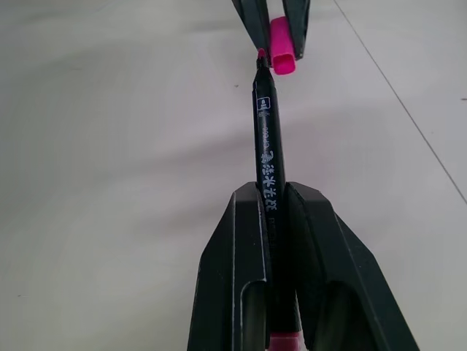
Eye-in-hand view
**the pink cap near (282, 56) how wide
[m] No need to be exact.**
Just about 0.01 m.

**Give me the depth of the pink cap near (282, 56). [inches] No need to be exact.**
6 in or so.

